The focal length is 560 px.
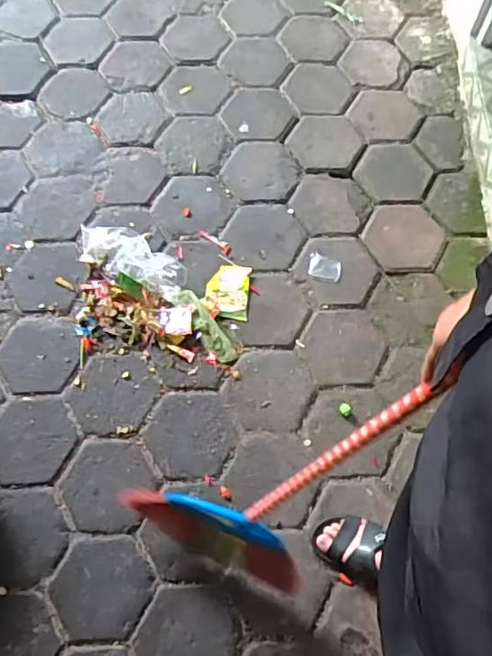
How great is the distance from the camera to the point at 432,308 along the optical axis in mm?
1352

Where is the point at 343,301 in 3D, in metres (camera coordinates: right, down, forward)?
(0.237, -0.064, 1.364)

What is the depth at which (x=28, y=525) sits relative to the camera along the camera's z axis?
3.705 feet

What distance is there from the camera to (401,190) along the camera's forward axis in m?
1.496

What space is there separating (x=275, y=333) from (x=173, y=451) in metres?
0.364

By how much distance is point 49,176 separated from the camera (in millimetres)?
1472

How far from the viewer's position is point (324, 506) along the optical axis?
3.834 ft

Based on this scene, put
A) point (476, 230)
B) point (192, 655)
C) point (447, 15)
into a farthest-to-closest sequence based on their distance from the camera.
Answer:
point (447, 15) → point (476, 230) → point (192, 655)

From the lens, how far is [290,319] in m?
1.349

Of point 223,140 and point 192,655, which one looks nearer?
point 192,655

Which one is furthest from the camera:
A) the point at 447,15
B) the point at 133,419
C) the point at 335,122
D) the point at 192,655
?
the point at 447,15

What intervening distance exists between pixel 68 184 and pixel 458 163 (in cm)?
103.6

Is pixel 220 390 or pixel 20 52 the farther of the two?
pixel 20 52

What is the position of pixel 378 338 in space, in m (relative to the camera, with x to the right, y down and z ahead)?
(0.313, 0.026, 1.325)

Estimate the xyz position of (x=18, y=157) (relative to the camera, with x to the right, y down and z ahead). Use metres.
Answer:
(-0.604, -0.452, 1.498)

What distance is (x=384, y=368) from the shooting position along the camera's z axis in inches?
50.88

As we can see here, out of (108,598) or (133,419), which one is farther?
(133,419)

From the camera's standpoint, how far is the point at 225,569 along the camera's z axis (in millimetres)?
1093

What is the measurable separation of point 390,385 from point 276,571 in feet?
1.604

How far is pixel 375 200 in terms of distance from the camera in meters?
1.484

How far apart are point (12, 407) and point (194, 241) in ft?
1.902

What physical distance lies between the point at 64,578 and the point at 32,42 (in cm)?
142.9

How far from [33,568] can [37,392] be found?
367 mm
